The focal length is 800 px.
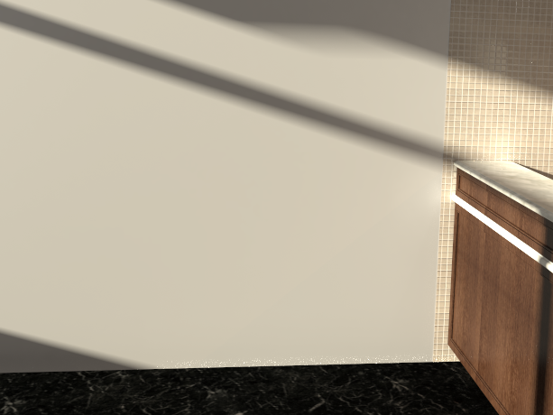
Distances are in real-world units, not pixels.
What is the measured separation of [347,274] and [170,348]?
0.98m

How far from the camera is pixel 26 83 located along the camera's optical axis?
3874 millimetres

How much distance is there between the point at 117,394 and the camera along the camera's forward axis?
3.96 metres

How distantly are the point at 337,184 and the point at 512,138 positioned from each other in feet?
3.15

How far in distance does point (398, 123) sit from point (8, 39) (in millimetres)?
1947

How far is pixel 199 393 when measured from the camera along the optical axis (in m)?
3.97

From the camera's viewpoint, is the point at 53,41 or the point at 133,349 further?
the point at 133,349

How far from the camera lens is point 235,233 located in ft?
13.5

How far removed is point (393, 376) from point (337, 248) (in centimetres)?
71

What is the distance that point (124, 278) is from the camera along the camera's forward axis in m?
4.12

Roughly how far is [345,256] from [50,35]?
1.83 metres

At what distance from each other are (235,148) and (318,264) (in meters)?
0.75

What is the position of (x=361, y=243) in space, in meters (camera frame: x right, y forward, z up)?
(0.44, 4.18, -0.18)

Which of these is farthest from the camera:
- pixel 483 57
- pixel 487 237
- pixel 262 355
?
pixel 262 355

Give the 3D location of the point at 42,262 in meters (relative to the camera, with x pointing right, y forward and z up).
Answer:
(-1.14, 4.07, -0.26)

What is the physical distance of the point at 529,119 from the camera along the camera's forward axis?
4.10 meters

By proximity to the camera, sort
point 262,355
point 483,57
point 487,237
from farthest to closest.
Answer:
point 262,355 → point 483,57 → point 487,237

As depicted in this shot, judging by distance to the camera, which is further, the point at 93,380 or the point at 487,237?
the point at 93,380

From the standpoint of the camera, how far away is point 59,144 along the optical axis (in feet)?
13.0

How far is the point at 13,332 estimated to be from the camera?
4.14 metres

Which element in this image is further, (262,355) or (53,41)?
(262,355)

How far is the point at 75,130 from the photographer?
155 inches

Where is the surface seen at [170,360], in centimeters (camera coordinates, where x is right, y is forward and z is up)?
(-53, 423, -77)
